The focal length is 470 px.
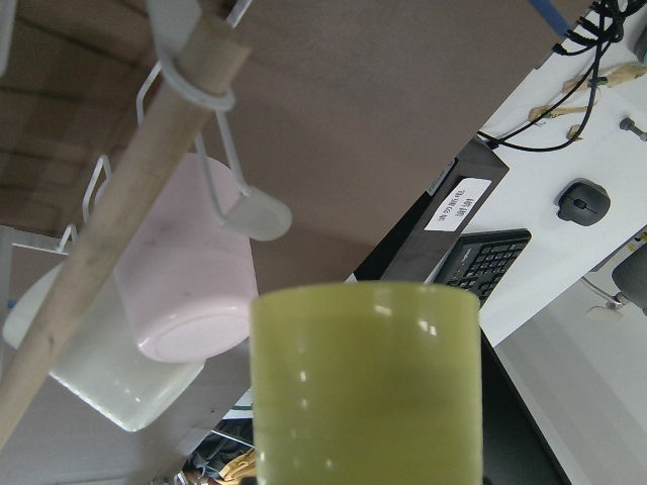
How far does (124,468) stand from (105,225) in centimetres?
64.9

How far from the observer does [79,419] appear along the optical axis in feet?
1.718

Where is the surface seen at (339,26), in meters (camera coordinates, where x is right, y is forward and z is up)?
(0.009, 0.298, 0.137)

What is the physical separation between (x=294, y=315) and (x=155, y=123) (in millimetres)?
60

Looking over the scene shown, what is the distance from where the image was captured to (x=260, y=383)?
13.1cm

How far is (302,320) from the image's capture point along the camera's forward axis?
0.119 meters

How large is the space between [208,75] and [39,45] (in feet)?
0.643

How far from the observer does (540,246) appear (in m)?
0.821

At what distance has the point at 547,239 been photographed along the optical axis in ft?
2.671

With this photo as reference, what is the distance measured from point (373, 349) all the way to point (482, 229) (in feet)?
2.125

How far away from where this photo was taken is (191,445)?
0.670 metres

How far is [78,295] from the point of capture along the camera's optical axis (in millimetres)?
147

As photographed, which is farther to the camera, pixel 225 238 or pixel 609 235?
pixel 609 235

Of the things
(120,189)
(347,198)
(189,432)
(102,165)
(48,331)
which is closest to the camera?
(120,189)

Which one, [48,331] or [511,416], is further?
[511,416]

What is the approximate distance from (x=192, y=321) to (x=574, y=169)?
2.173 ft

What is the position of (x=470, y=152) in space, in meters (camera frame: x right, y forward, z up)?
(0.160, 0.513, 0.098)

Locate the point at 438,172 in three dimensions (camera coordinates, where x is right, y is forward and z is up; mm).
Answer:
(104, 430, 63)

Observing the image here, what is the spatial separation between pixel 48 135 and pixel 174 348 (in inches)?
6.60

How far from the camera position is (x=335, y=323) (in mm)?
115

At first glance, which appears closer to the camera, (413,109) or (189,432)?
(413,109)

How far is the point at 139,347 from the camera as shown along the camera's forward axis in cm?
20.4

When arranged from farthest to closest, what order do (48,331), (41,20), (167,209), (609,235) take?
(609,235) → (41,20) → (167,209) → (48,331)
